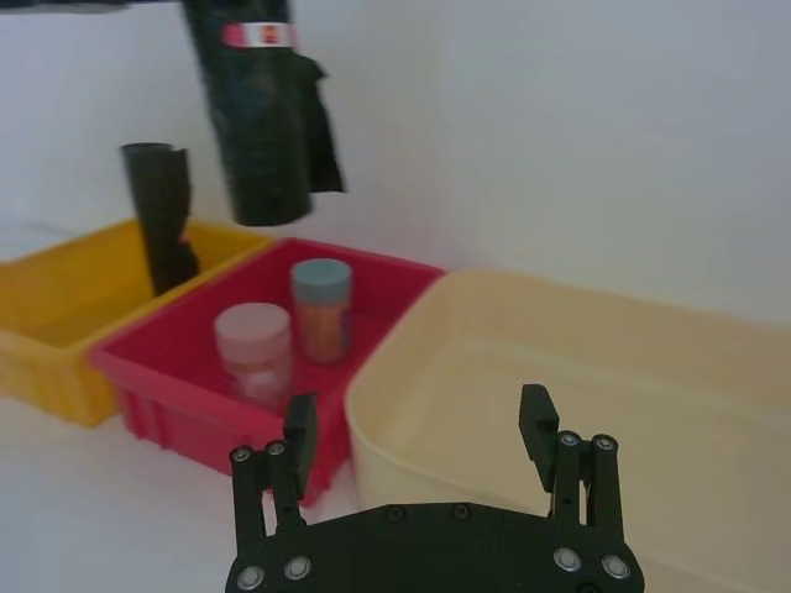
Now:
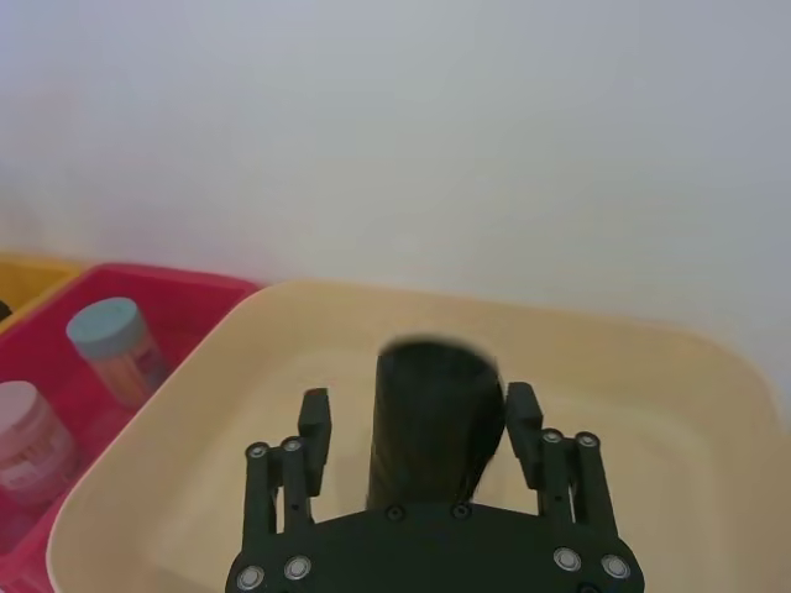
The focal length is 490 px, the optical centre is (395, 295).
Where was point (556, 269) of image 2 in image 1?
[735, 284]
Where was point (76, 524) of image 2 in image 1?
[354, 414]
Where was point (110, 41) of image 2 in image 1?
[384, 49]
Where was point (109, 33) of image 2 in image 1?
[385, 43]
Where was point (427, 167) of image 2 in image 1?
[638, 181]
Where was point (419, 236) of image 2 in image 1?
[612, 242]
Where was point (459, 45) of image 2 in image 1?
[699, 82]
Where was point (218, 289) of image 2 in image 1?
[406, 270]
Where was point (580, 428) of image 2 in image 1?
[743, 433]
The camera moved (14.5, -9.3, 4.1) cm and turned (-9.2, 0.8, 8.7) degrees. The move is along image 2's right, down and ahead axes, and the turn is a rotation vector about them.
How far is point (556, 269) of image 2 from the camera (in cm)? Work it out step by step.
Match in image 1: (735, 284)
Lens distortion: small
With the camera's turn undone = (735, 284) rotated by (9.2, -0.8, -8.7) degrees = (722, 153)
Disparity in x = 722 − 556 = 166 px
Pixels from centre = 722 − 395 = 327 px
Depth = (focal length × move right − pixels from centre × move ahead) ÷ disparity = (490 × 14.5 − 327 × 4.1) ÷ 166 = (7105 − 1340.7) ÷ 166 = 5764.3 ÷ 166 = 34.7 cm
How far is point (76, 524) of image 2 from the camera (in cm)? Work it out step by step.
Match in image 1: (354, 414)
Lens distortion: small
With the camera's turn undone = (354, 414) rotated by (9.2, -0.8, -8.7) degrees = (360, 339)
Disparity in x = 360 − 76 = 284 px
Pixels from centre = 360 − 395 = -35 px
Depth = (focal length × move right − pixels from centre × move ahead) ÷ disparity = (490 × 14.5 − (-35) × 4.1) ÷ 284 = (7105 − (-143.5)) ÷ 284 = 7248.5 ÷ 284 = 25.5 cm
